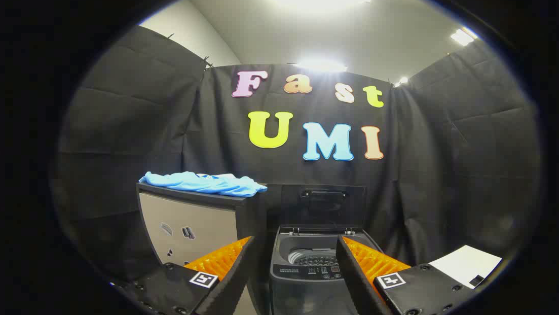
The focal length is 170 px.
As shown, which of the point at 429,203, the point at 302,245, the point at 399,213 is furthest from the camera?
the point at 399,213

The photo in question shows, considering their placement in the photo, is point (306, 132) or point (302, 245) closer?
point (302, 245)

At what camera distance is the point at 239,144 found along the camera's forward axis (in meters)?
1.19

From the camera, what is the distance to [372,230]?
1072 millimetres

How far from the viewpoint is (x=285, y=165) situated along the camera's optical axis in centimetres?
117.6

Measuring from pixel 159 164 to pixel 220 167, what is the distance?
1.476 ft

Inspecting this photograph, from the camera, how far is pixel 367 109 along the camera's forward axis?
1234mm

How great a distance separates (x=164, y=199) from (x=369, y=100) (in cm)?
159.5

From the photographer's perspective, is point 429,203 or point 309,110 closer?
point 429,203

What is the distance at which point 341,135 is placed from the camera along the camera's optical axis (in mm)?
1179

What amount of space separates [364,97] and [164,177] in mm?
1554

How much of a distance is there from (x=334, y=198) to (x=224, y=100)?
3.757 feet

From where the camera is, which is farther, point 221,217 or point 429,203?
point 429,203

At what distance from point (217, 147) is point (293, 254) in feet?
3.08

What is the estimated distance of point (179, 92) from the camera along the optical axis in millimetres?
976

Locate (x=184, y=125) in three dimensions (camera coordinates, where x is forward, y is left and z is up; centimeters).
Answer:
(107.5, 71.4, 28.7)

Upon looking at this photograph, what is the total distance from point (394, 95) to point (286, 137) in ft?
3.84

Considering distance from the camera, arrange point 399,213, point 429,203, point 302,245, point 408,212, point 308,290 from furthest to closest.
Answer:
point 399,213
point 408,212
point 429,203
point 302,245
point 308,290

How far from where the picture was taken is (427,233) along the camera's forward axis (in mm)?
669

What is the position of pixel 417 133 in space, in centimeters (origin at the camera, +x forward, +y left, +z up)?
(94.6, -104.1, 25.0)

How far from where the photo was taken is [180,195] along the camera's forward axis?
39.4 cm

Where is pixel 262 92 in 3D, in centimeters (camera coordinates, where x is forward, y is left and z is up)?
(128.7, 15.7, 62.6)

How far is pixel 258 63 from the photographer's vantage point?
52.17 inches
